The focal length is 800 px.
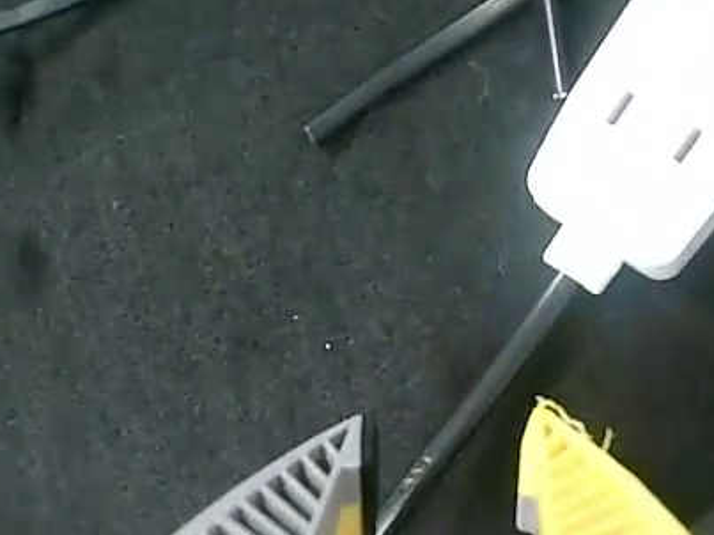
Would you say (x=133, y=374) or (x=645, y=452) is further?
(x=133, y=374)

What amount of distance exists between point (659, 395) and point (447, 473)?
0.040 m

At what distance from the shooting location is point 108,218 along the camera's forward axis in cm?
18.4

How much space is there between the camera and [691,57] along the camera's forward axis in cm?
11.9

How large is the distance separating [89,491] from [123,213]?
0.198ft

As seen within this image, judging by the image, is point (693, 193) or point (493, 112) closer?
point (693, 193)

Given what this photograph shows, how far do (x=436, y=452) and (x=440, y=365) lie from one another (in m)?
0.016

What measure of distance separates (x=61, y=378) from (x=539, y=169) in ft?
0.375

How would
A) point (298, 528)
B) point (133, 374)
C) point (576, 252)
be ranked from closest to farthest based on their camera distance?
point (298, 528) → point (576, 252) → point (133, 374)

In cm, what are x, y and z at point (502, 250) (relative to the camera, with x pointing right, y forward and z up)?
(2.7, 14.9, 0.3)

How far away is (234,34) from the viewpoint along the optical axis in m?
0.181

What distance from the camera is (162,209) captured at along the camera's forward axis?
0.588ft

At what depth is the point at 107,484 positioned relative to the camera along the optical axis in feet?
0.561

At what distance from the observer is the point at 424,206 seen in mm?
157

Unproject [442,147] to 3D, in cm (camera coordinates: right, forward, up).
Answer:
(1.7, 15.7, 2.3)

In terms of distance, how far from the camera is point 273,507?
4.15 inches

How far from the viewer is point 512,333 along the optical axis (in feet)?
0.476
